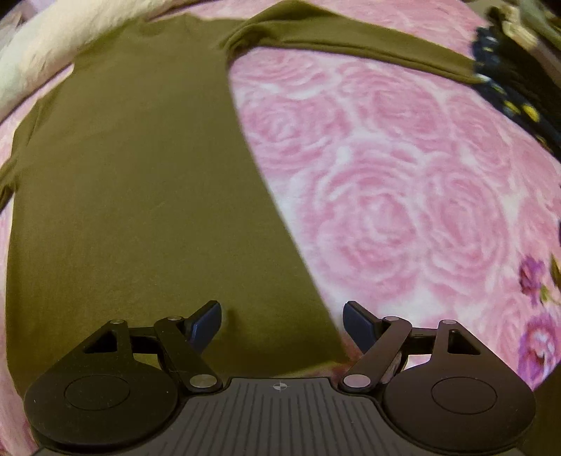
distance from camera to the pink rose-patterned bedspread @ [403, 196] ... 21 cm.
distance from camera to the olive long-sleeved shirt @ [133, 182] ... 22 cm.
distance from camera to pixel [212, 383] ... 6 cm.
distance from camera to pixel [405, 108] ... 24 cm.
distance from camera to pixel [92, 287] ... 20 cm.
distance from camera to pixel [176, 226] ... 21 cm.
